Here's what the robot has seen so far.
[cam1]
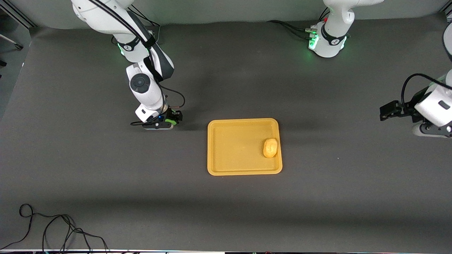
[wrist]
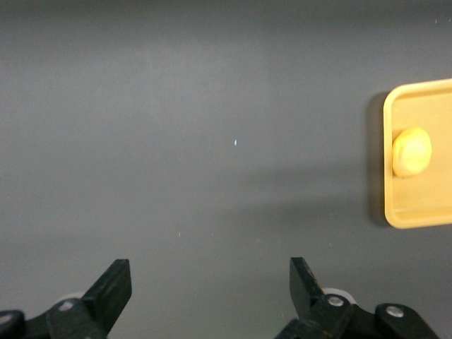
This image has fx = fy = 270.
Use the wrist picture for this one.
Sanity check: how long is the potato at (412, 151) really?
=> 8.6 cm or so.
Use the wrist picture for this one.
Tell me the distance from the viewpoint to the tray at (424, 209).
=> It's about 53.7 cm away.
